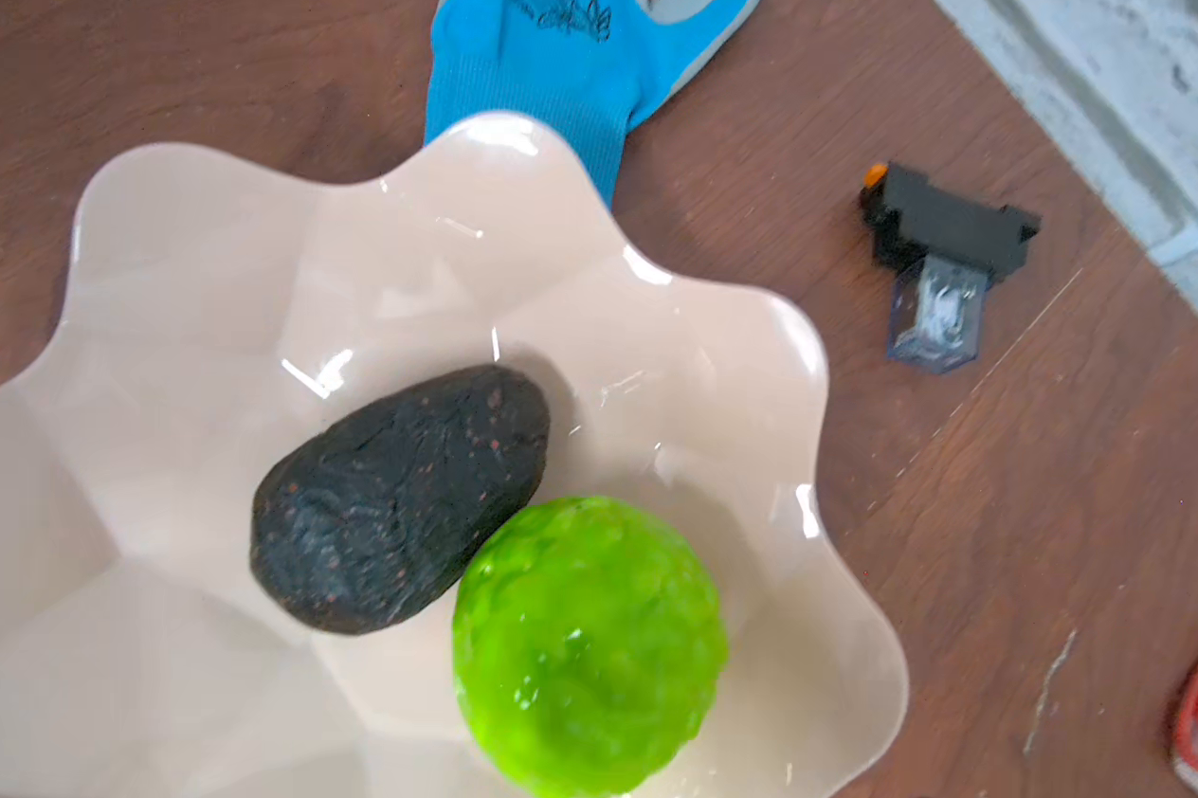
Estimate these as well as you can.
Q: Leaving out the nearer of the green ball located at (589, 634) and the blue glove located at (552, 37) to the camera, is the blue glove located at (552, 37) the one left?
A: yes B: no
A: A
Q: If a photographer sorted just the green ball located at (589, 634) and the blue glove located at (552, 37) into near and far layers, would the blue glove located at (552, 37) go in the background or the foreground?
A: the background B: the foreground
A: A
